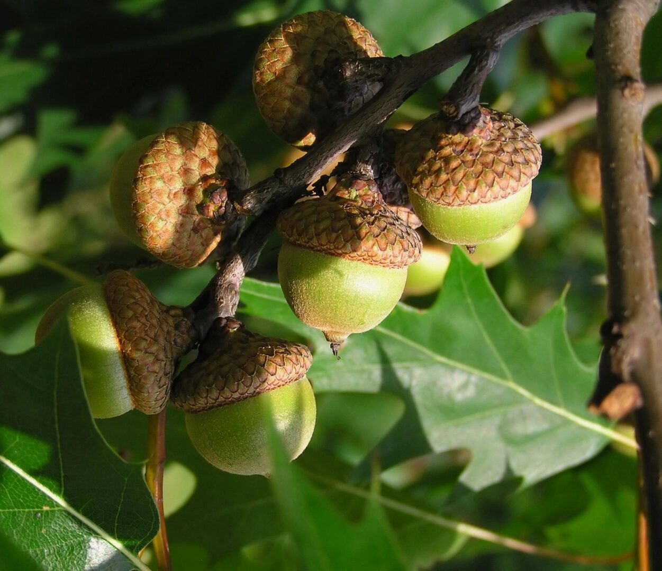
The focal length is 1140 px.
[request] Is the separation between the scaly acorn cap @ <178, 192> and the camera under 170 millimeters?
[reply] yes
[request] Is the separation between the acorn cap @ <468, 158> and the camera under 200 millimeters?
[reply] yes
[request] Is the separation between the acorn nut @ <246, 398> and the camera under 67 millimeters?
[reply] no
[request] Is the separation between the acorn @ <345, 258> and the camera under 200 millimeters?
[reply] yes
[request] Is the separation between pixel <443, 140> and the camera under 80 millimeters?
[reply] no
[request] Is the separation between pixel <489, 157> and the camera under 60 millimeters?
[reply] no
